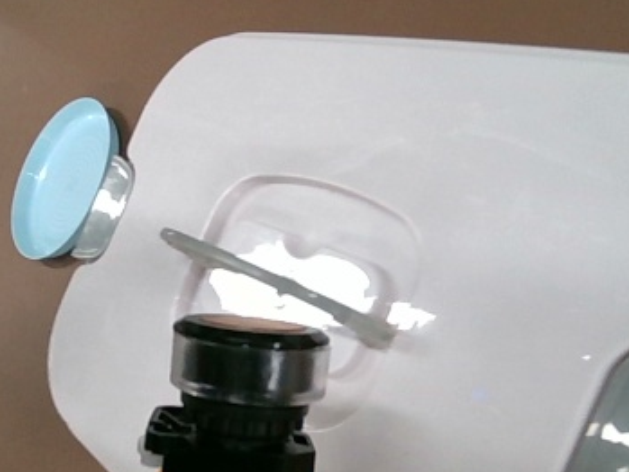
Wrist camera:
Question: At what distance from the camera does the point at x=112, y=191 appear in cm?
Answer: 40.1 centimetres.

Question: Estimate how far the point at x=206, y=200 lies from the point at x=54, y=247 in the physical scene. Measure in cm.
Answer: Estimated: 44.2 centimetres.

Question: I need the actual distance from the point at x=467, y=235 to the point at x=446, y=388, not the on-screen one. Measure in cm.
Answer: Looks like 5.5 centimetres.

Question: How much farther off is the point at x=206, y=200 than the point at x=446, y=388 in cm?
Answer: It's 11.3 centimetres deeper.

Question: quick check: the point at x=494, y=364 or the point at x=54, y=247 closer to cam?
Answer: That would be the point at x=494, y=364.

